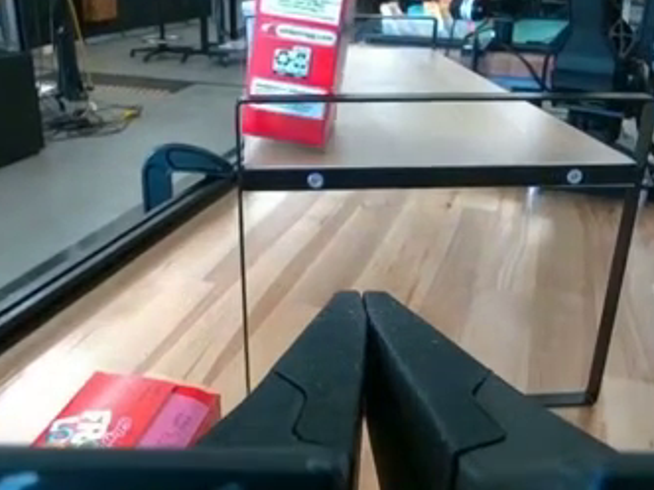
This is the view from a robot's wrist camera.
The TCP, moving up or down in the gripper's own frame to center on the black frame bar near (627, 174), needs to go 3cm down.
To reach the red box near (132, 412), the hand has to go left.
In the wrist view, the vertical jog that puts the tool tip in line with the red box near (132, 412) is 6cm down.
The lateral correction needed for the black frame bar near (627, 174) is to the right.
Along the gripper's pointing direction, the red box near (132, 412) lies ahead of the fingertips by 5cm.
